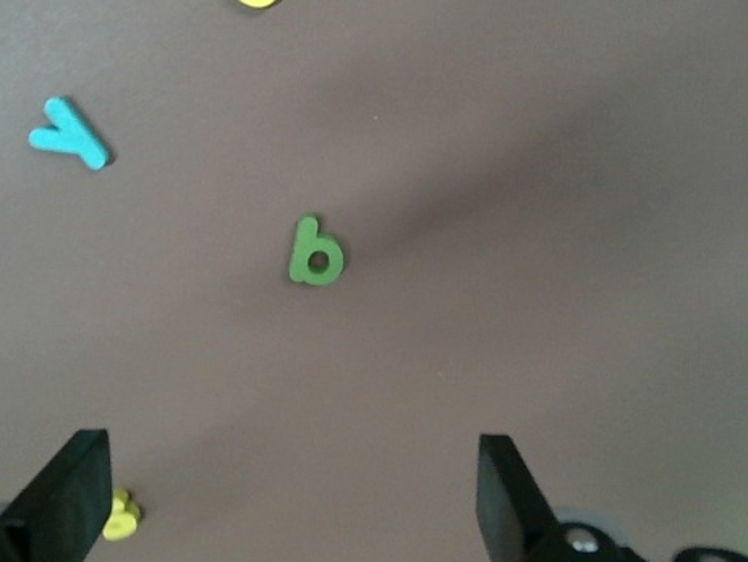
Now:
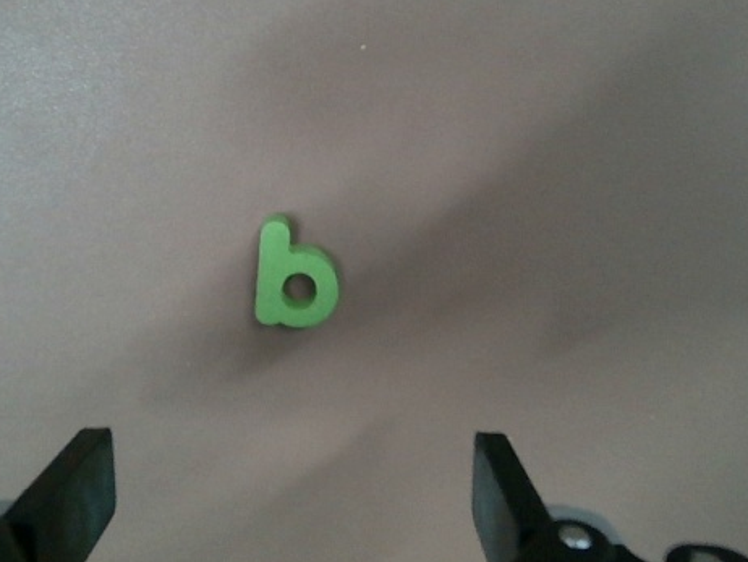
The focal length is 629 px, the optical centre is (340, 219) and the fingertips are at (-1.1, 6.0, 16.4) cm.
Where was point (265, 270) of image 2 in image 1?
[298, 247]
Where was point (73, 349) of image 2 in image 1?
[167, 286]
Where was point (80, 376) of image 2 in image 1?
[168, 304]
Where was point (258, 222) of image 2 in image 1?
[298, 217]
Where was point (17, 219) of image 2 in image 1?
[145, 198]
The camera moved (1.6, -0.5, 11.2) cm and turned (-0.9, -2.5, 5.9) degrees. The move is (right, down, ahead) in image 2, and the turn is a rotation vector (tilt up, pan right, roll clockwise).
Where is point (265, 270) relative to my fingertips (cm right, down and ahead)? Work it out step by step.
In image 1: (298, 247)
Lens distortion: small
Corrected for the turn = (298, 247) rotated by (0.9, 2.5, -5.9) degrees = (328, 240)
Parallax in x = 328 - 265 = 63 px
Pixels from centre = 328 - 340 = -12 px
Depth = (focal length × move right - pixels from centre × move ahead) / parallax = (629 × 1.6 - (-12) × 11.2) / 63 = (1006.4 - (-134.4)) / 63 = 1140.8 / 63 = 18.1 cm
Right of the camera = (x - centre x) × depth / focal length = (265 - 340) × 18.1 / 629 = -2.2 cm
Down from the camera = (y - centre y) × depth / focal length = (270 - 219) × 18.1 / 629 = 1.5 cm
Offset = (right, down, depth) - fingertips = (-2.2, 1.5, 18.1) - (-1.1, 6.0, 16.4) = (-1.1, -4.5, 1.7) cm
Would closing now pinch that exact spot? no
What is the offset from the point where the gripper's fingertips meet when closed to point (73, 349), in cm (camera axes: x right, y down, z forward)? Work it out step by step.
In image 1: (167, 286)
Lens distortion: small
Corrected for the turn = (167, 286) rotated by (0.9, 2.5, -5.9) degrees = (204, 291)
Parallax in x = 204 - 73 = 131 px
Pixels from centre = 204 - 340 = -136 px
Depth = (focal length × move right - pixels from centre × move ahead) / parallax = (629 × 1.6 - (-136) × 11.2) / 131 = (1006.4 - (-1523.2)) / 131 = 2529.6 / 131 = 19.3 cm
Right of the camera = (x - centre x) × depth / focal length = (73 - 340) × 19.3 / 629 = -8.2 cm
Down from the camera = (y - centre y) × depth / focal length = (349 - 219) × 19.3 / 629 = 4.0 cm
Offset = (right, down, depth) - fingertips = (-8.2, 4.0, 19.3) - (-1.1, 6.0, 16.4) = (-7.1, -2.0, 2.9) cm
Would closing now pinch that exact spot? no
